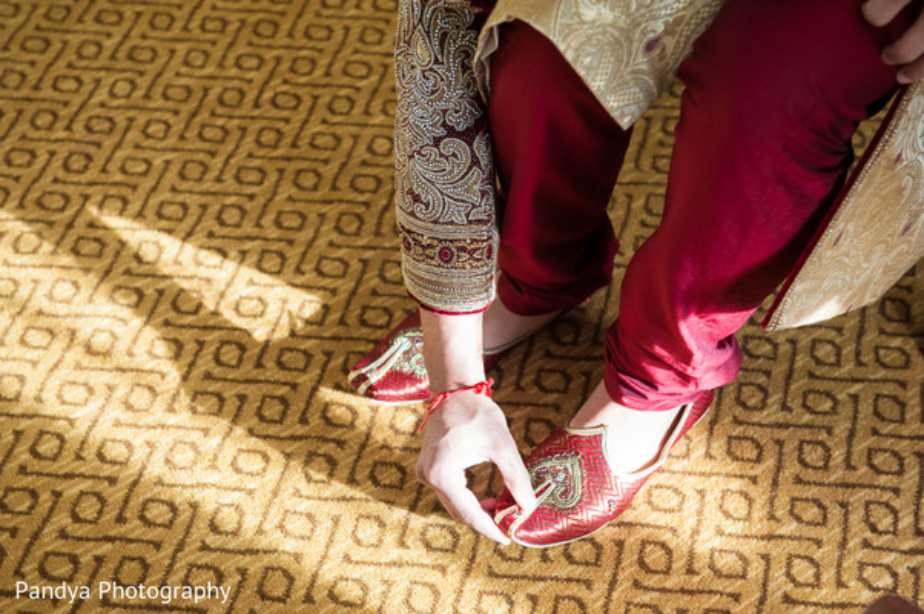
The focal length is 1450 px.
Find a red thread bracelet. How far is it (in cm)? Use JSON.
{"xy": [448, 393], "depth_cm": 137.8}
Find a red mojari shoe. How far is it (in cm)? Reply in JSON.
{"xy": [580, 484], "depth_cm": 141.1}
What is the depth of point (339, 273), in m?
1.67
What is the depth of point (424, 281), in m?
1.33
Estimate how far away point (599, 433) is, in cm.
142.1
